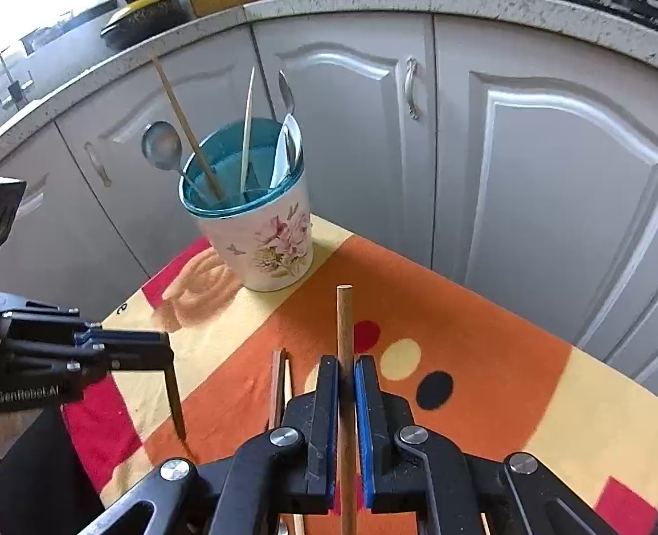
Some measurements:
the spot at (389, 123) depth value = 59.2 centimeters
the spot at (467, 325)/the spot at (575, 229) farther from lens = the spot at (575, 229)
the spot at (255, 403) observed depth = 28.0 centimeters
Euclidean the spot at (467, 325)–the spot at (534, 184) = 30.5 centimeters
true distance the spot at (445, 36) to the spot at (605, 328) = 56.2 centimeters
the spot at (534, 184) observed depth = 45.8 centimeters
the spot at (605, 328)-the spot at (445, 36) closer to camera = the spot at (445, 36)
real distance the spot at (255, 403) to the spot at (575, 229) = 50.2 centimeters
